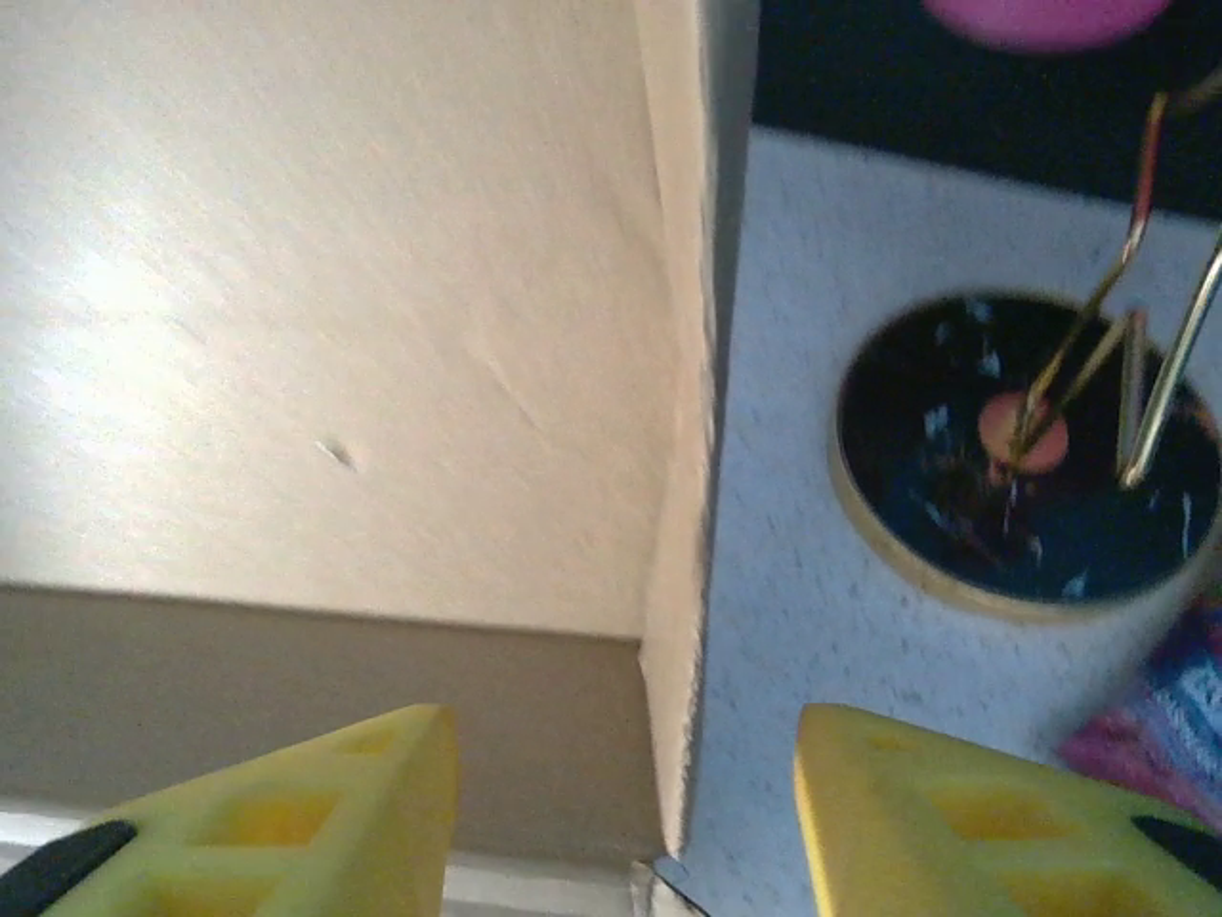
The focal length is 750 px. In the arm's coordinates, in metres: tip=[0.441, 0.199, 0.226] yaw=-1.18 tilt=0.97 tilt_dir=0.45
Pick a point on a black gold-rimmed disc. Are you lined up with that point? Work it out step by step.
Black gold-rimmed disc: at (1066, 539)
Going straight down, the gripper lands at: (656, 802)
Gap right in the image ≈ 0.158 m
Gap up in the image ≈ 0.100 m
Image right, in the arm's axes = (cos(yaw), sin(yaw)) = (cos(-1.18), sin(-1.18)) = (0.381, -0.925)
Image up, in the arm's axes = (-sin(yaw), cos(yaw)) = (0.925, 0.381)
Move = gap right * image right + gap up * image up = 0.158 * (0.381, -0.925) + 0.100 * (0.925, 0.381) = (0.153, -0.108) m
Goal = tip + move = (0.441, 0.199) + (0.153, -0.108) = (0.594, 0.091) m
Distance to move = sqrt(0.153^2 + (-0.108)^2) = 0.187 m
Lined up (within 0.02 m)? 0.187 >= 0.02, so no
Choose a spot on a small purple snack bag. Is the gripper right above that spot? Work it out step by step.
Small purple snack bag: at (1156, 746)
Going straight down, the gripper lands at: (656, 802)
Gap right in the image ≈ 0.163 m
Gap up in the image ≈ 0.023 m
Image right, in the arm's axes = (cos(yaw), sin(yaw)) = (cos(-1.18), sin(-1.18)) = (0.381, -0.925)
Image up, in the arm's axes = (-sin(yaw), cos(yaw)) = (0.925, 0.381)
Move = gap right * image right + gap up * image up = 0.163 * (0.381, -0.925) + 0.023 * (0.925, 0.381) = (0.083, -0.142) m
Goal = tip + move = (0.441, 0.199) + (0.083, -0.142) = (0.524, 0.057) m
Distance to move = sqrt(0.083^2 + (-0.142)^2) = 0.164 m
Lined up (within 0.02 m)? 0.164 >= 0.02, so no
